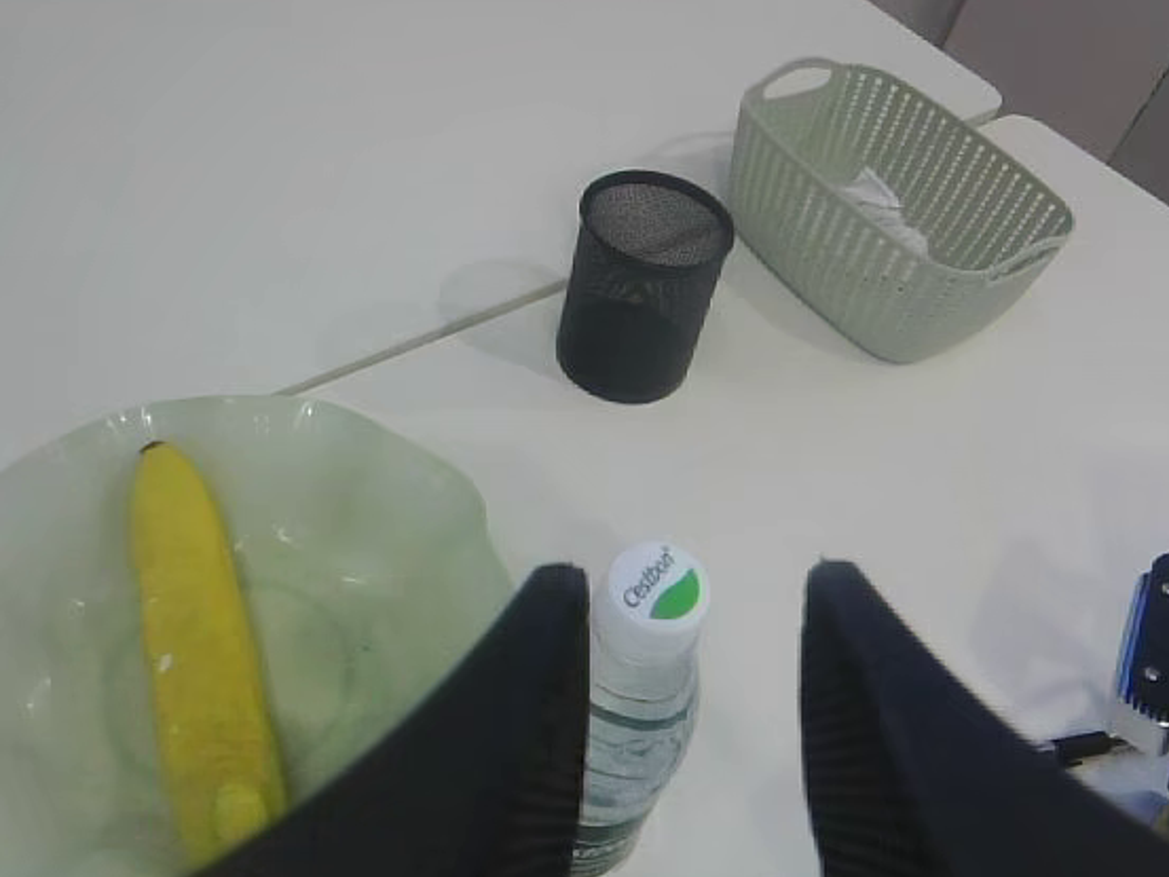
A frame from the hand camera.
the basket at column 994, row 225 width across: 217 mm
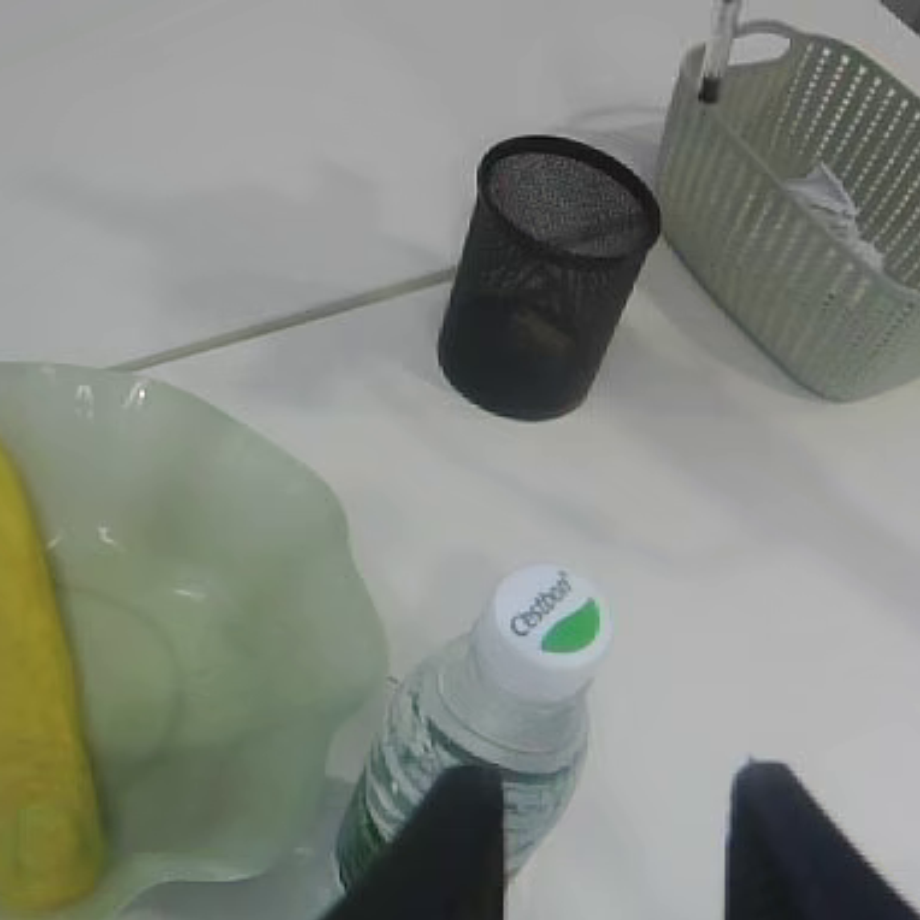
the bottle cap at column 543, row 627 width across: 30 mm
